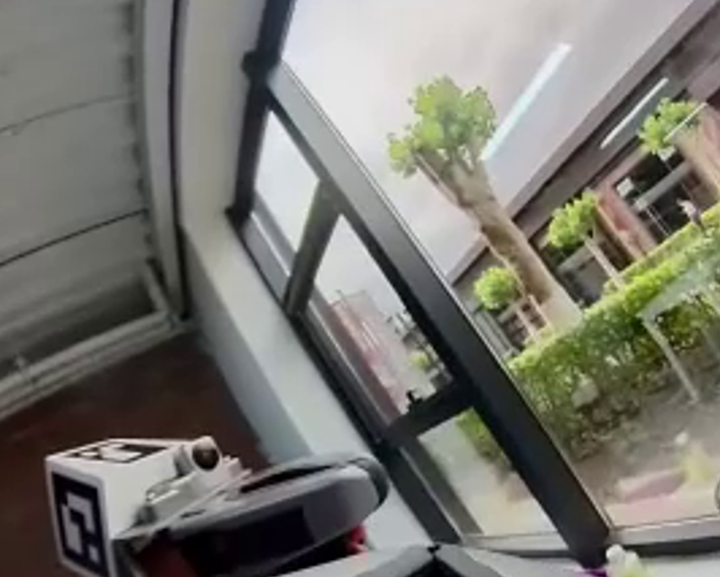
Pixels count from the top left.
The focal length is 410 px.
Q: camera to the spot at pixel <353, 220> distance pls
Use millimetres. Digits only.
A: 1157
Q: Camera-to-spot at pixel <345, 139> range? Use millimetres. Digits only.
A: 1275
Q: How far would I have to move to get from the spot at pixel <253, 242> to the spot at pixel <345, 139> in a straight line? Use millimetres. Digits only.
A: 822
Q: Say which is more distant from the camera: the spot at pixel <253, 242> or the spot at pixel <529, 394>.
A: spot at pixel <253, 242>
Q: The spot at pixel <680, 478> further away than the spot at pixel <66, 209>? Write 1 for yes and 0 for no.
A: 0
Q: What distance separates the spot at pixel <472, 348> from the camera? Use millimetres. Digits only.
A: 1022
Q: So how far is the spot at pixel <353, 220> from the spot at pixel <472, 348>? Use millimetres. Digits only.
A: 477
